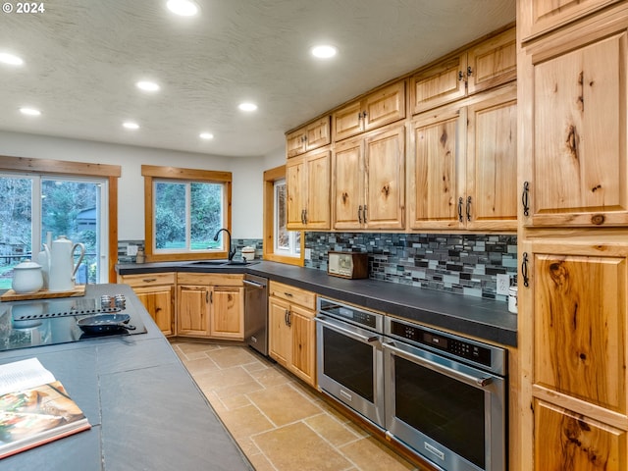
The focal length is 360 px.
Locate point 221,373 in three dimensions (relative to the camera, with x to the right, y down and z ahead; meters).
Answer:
(-0.86, 1.28, 3.36)

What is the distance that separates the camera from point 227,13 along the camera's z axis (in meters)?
1.77

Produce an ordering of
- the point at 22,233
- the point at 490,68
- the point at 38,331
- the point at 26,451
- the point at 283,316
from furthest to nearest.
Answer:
the point at 22,233
the point at 283,316
the point at 490,68
the point at 38,331
the point at 26,451

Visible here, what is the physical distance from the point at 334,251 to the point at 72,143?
3.27m

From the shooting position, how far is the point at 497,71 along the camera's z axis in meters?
1.91

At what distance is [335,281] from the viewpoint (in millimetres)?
2961

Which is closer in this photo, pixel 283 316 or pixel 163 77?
pixel 163 77

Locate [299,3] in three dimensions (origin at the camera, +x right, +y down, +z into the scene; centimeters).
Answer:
(-7, -109, 170)

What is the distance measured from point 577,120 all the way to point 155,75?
2.42 meters

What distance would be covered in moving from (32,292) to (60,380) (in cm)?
150

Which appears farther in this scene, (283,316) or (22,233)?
(22,233)

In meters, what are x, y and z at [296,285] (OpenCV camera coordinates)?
(-0.14, 0.42, 3.05)

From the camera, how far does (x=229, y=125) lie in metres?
3.62

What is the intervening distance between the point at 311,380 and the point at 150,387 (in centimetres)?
208

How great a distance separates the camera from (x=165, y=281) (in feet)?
13.5

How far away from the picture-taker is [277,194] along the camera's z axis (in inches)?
196

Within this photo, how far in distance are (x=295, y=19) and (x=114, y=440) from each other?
6.18 ft

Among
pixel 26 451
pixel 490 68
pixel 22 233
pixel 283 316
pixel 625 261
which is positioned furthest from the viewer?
pixel 22 233

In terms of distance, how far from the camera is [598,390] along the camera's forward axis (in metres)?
1.25

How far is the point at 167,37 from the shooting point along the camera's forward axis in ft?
6.50

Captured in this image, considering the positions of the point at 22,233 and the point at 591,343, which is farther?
the point at 22,233

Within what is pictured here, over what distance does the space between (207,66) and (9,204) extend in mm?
3118

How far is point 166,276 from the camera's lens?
13.6 feet
